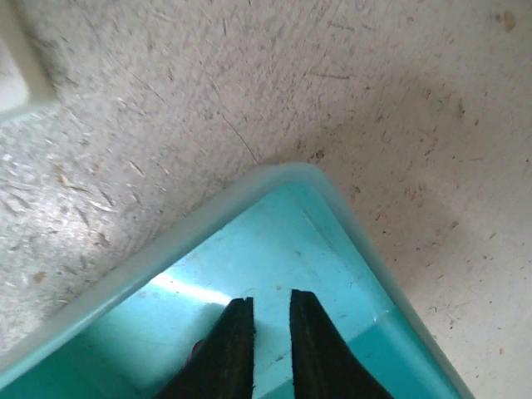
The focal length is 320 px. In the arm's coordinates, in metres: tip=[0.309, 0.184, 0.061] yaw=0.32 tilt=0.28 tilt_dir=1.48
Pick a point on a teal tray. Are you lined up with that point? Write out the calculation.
Teal tray: at (279, 233)
Going straight down, the gripper lands at: (256, 256)
Error right in the picture ≈ 0.009 m
Error up in the picture ≈ 0.010 m
Picture right, in the arm's axes = (cos(yaw), sin(yaw)) = (cos(0.32), sin(0.32)) = (0.949, 0.315)
Picture up, in the arm's axes = (-sin(yaw), cos(yaw)) = (-0.315, 0.949)
Move = error right × picture right + error up × picture up = 0.009 × (0.949, 0.315) + 0.010 × (-0.315, 0.949) = (0.005, 0.012) m
Target = tip + move = (0.309, 0.184) + (0.005, 0.012) = (0.314, 0.196) m
Distance to move = √(0.005² + 0.012²) = 0.013 m
Lined up (within 0.02 m)? 0.013 < 0.02, so yes
